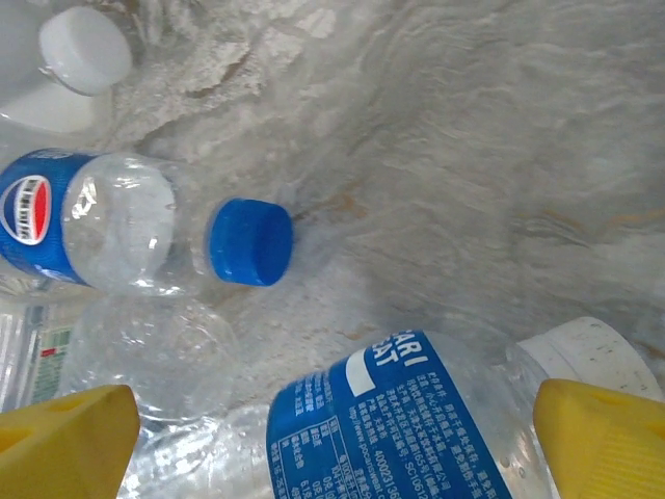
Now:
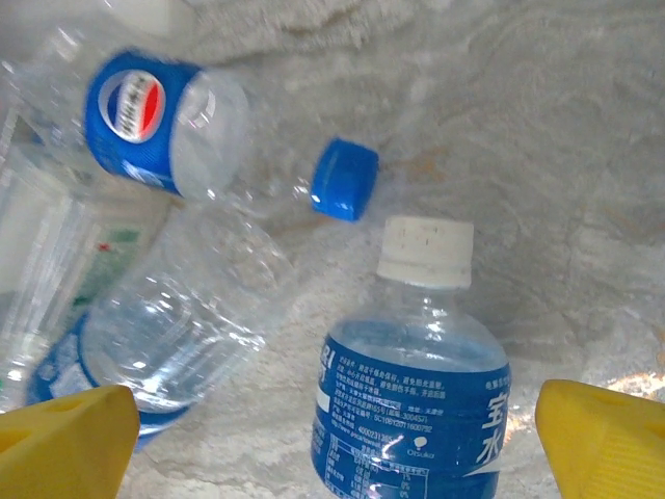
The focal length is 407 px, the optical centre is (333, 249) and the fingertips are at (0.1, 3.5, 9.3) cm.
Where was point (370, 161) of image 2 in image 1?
[269, 217]
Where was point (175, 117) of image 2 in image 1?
[61, 214]
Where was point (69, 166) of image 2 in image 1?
out of view
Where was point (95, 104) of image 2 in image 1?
out of view
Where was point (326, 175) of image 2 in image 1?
[221, 243]
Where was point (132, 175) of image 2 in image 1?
[47, 275]
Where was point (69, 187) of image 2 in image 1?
out of view
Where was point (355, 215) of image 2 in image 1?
[265, 279]
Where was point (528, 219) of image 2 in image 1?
[464, 240]
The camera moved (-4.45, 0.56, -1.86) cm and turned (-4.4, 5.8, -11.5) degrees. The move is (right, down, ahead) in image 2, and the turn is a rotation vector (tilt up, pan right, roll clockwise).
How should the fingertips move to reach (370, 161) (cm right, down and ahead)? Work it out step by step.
Same point in image 1: (269, 217)
Lens distortion: small
With the camera's turn undone = (269, 217) rotated by (4.4, -5.8, 11.5) degrees = (236, 168)
Shift in x = 236 - 370 = -134 px
Pixels from centre = 236 - 333 = -97 px
Depth = (focal length * move right - pixels from centre * move ahead) / shift = (407 * (-4.45) - (-97) * (-1.86)) / (-134) = (-1811.15 - 180.42) / (-134) = -1991.57 / (-134) = 14.9 cm
Right of the camera = (x - centre x) * depth / focal length = (370 - 333) * 14.9 / 407 = 1.4 cm
Down from the camera = (y - centre y) * depth / focal length = (161 - 249) * 14.9 / 407 = -3.2 cm
Offset = (right, down, depth) - fingertips = (1.4, -3.2, 14.9) - (0.1, 3.5, 9.3) = (1.3, -6.7, 5.6) cm
Between the fingers? no
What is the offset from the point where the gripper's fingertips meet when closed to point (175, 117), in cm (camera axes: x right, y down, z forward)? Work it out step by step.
Same point in image 1: (61, 214)
Lens distortion: small
With the camera's turn undone = (61, 214) rotated by (4.4, -5.8, 11.5) degrees = (9, 115)
Shift in x = 9 - 175 = -166 px
Pixels from centre = 9 - 333 = -324 px
Depth = (focal length * move right - pixels from centre * move ahead) / shift = (407 * (-4.45) - (-324) * (-1.86)) / (-166) = (-1811.15 - 602.64) / (-166) = -2413.79 / (-166) = 14.5 cm
Right of the camera = (x - centre x) * depth / focal length = (175 - 333) * 14.5 / 407 = -5.6 cm
Down from the camera = (y - centre y) * depth / focal length = (117 - 249) * 14.5 / 407 = -4.7 cm
Offset = (right, down, depth) - fingertips = (-5.6, -4.7, 14.5) - (0.1, 3.5, 9.3) = (-5.7, -8.2, 5.2) cm
Between the fingers? no
